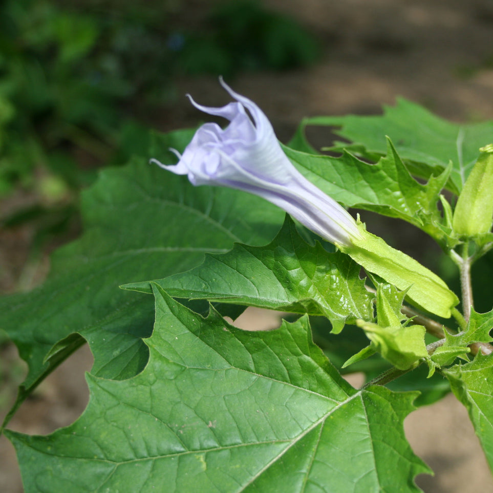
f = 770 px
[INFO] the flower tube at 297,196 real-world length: 3.4 in.
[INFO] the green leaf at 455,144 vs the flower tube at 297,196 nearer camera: The flower tube.
